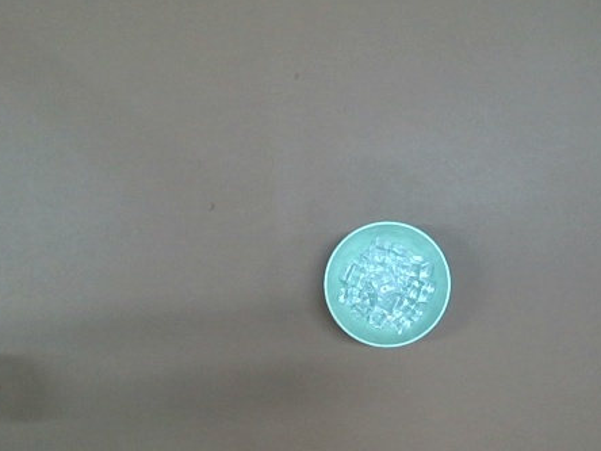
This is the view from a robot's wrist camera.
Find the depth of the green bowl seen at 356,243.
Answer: 58.6 centimetres
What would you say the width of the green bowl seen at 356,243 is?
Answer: 13.9 centimetres
